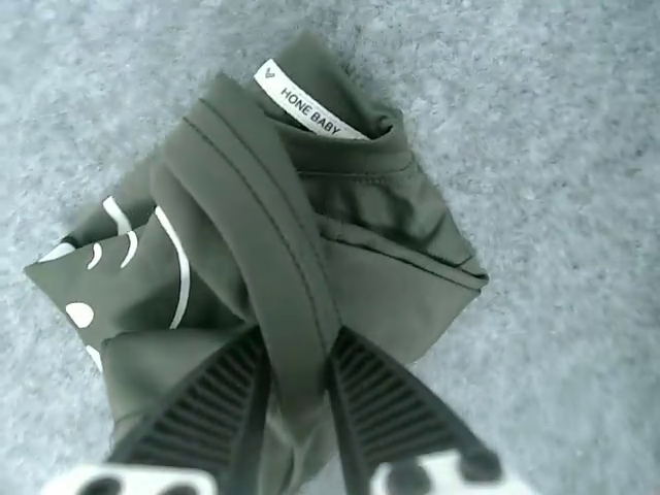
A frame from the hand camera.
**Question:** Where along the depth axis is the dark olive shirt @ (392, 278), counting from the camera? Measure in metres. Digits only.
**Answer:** 0.18

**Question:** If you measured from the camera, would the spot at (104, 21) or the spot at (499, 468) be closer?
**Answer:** spot at (499, 468)

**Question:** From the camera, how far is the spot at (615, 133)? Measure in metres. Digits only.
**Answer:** 0.20

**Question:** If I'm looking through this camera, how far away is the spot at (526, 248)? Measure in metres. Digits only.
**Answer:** 0.21

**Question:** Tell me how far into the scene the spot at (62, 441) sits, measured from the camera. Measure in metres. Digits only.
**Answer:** 0.22

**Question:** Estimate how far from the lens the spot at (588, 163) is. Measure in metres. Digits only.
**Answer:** 0.21

